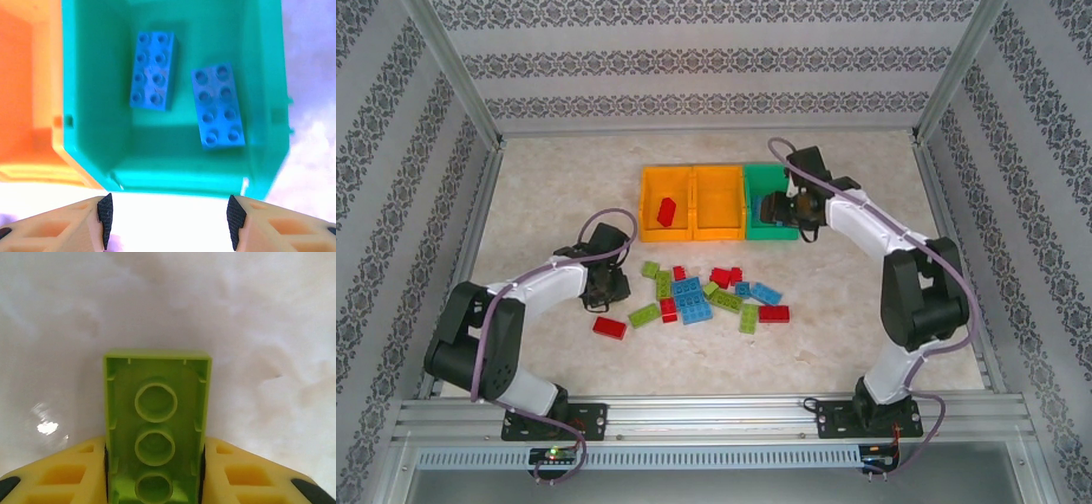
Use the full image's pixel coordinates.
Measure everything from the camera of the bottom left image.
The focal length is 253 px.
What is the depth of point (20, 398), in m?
0.09
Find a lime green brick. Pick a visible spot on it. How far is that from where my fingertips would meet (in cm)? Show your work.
Where the fingertips would meet: pixel (155, 451), depth ≈ 9.4 cm
Lime green brick: pixel (157, 395), depth ≈ 8.4 cm
Forward = object depth - fingertip depth = 8.4 - 9.4 = -1.0 cm
Right of the fingertips ≈ 0.1 cm
Down from the fingertips ≈ -2.2 cm
Straight-line distance = √(forward² + right² + down²) = √((-1.0)² + 0.1² + (-2.2)²) = 2.4 cm
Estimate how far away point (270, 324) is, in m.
0.09
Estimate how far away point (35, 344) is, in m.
0.09
